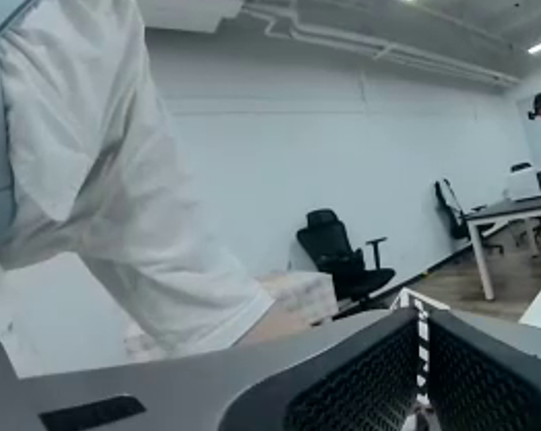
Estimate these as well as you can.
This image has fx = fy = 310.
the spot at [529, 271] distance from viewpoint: 2.20 m
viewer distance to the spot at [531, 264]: 2.32 m
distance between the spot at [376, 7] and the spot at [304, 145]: 1.94 m
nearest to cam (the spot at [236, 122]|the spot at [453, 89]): The spot at [236, 122]
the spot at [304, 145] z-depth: 3.04 m
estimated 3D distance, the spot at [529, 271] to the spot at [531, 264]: 0.19 m
